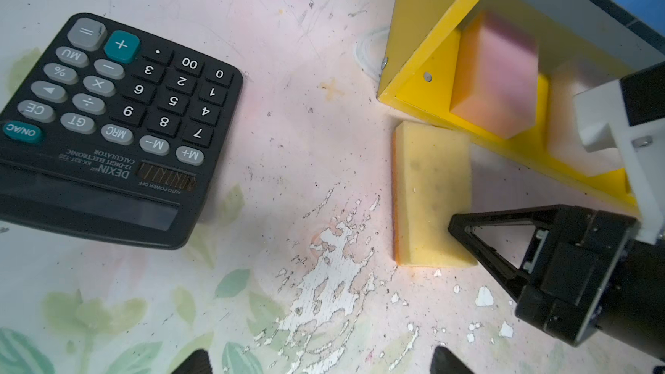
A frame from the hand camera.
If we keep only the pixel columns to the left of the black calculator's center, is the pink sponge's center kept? no
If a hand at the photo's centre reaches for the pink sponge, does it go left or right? right
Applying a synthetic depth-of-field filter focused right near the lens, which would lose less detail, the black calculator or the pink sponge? the black calculator
